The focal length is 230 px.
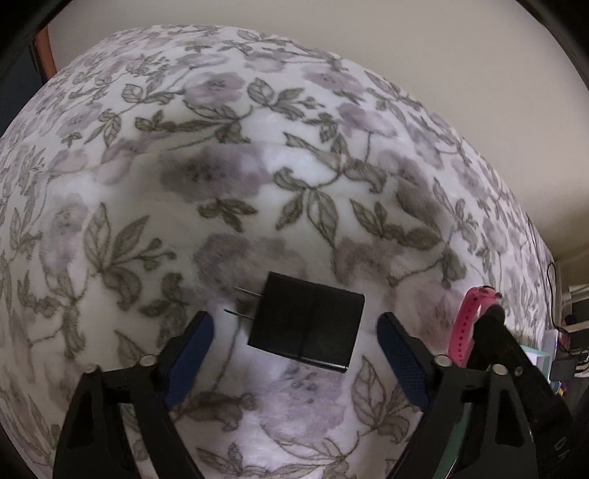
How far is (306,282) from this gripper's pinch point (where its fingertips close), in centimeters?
3.1

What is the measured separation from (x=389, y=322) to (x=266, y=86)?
0.741 ft

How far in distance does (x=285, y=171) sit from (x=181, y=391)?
0.463 feet

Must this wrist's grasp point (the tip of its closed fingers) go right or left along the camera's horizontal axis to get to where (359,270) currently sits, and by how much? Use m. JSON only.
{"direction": "right", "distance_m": 0.043}

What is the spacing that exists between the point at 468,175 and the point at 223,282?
30.2cm

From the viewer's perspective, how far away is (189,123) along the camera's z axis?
0.492 feet

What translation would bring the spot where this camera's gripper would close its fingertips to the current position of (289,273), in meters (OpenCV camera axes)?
(-0.002, -0.023, 0.004)

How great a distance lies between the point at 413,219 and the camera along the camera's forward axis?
162 mm

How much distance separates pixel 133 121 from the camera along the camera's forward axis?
5.52 inches

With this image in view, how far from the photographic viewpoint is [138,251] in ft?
0.383

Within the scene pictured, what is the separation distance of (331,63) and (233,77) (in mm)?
139

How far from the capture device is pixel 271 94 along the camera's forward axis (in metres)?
0.176

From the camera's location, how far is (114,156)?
0.128 m

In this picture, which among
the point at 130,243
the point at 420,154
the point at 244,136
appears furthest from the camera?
the point at 420,154

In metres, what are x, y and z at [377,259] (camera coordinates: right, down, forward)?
(0.058, 0.004, 0.149)

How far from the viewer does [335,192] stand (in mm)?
151

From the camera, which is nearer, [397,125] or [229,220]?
[229,220]

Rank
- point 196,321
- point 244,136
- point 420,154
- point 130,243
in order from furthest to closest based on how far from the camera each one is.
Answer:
1. point 420,154
2. point 244,136
3. point 130,243
4. point 196,321

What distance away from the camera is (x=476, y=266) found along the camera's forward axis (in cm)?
17.2

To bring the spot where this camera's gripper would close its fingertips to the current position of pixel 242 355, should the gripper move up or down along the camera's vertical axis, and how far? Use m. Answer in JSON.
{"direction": "down", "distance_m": 0.022}

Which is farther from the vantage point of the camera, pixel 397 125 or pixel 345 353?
pixel 397 125

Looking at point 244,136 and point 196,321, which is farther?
point 244,136

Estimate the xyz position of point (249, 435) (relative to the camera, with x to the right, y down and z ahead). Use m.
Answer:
(-0.027, 0.109, 0.101)

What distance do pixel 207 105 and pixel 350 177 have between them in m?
0.140

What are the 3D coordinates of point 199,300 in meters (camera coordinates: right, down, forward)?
(-0.054, 0.026, 0.119)

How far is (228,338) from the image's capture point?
0.117 meters

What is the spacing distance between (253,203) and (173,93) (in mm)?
155
